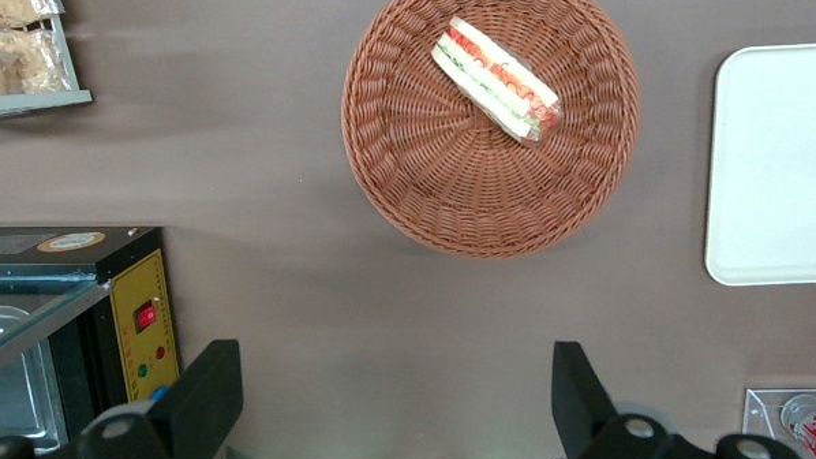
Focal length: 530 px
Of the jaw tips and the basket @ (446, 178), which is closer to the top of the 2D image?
the basket @ (446, 178)
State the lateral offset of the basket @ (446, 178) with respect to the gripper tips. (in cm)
right by 2.2cm
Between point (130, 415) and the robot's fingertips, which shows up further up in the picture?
the robot's fingertips
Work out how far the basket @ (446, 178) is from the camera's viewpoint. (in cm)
around 58.2cm
